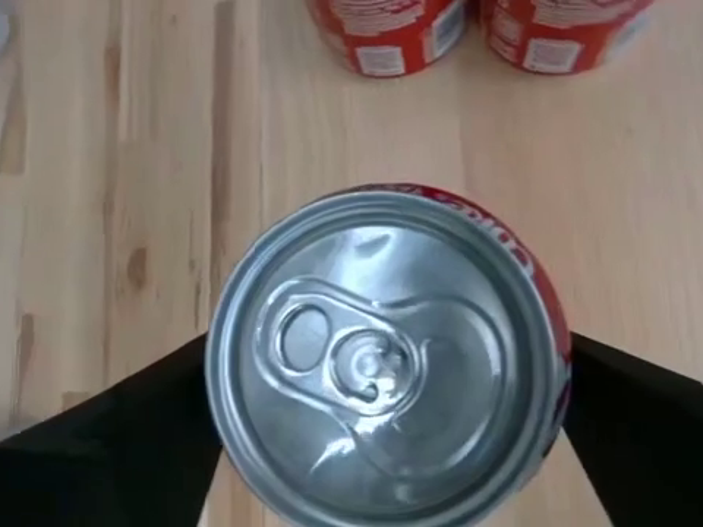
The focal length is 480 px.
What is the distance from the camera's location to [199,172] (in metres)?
0.38

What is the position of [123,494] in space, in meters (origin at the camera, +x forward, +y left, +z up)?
(0.061, 0.029, -0.030)

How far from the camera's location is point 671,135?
0.18 metres

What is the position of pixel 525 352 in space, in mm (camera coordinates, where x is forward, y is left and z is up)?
(78, -28, -15)

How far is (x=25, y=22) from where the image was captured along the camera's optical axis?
43.6cm

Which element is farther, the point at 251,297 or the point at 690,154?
the point at 690,154

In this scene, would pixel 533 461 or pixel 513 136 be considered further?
pixel 513 136

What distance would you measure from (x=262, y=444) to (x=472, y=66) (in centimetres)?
17.2

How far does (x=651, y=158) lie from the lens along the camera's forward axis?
0.583ft

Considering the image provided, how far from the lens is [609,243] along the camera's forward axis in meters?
0.18

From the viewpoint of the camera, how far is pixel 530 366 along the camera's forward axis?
77 millimetres

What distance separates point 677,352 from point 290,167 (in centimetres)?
16.8

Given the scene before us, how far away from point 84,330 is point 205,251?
12.5 centimetres

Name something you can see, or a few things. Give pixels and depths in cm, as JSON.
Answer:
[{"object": "red can", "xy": [388, 372], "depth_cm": 8.0}]

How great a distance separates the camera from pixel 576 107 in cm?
18.5

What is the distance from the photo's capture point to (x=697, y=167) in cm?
17.4

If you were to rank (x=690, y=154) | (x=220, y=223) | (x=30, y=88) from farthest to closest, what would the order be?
(x=30, y=88) > (x=220, y=223) > (x=690, y=154)

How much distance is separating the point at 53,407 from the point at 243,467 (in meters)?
0.40
